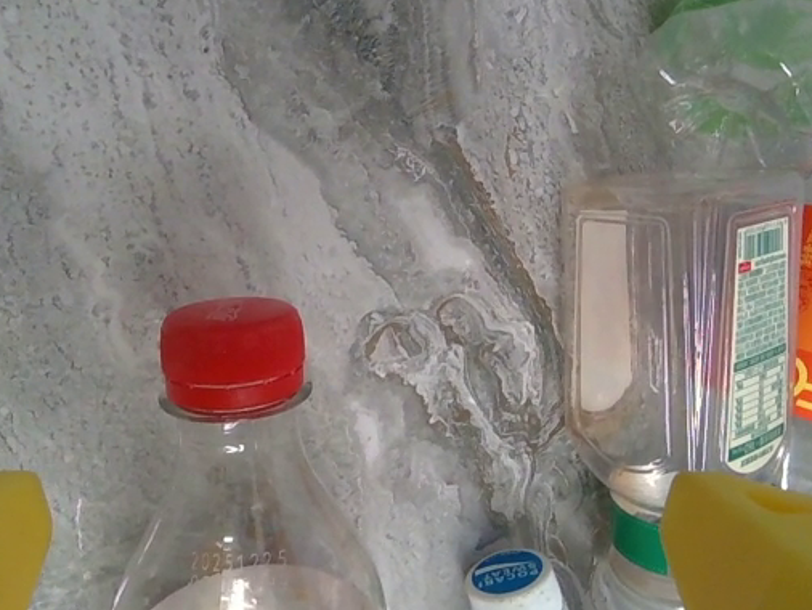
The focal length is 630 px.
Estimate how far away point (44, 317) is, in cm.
14.5
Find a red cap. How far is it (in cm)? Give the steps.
Position in the image: (231, 350)
Endpoints: (161, 356), (304, 356)
Span in pixels = 304 - 161 = 143 px
True span: about 2.9 cm
Distance = focal length * true span / span in pixels = 630 * 2.9 / 143 = 12.8 cm
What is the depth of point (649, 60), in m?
0.220
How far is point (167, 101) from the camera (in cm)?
15.3
